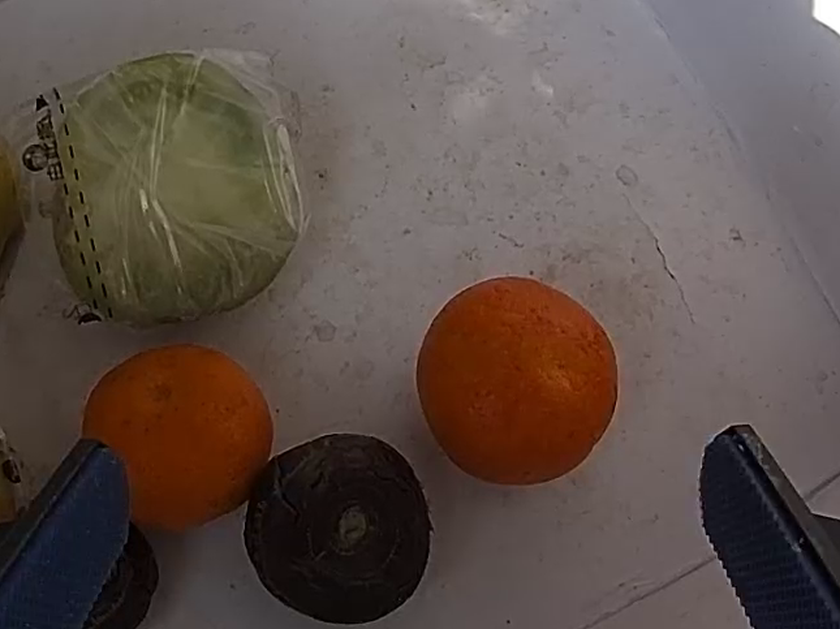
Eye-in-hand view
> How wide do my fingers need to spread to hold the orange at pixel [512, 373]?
1.7 inches
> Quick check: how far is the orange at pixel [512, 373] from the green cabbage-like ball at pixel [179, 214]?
3.1 inches
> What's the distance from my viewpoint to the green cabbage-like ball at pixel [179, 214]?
6.7 inches
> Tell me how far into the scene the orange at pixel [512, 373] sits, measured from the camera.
6.5 inches
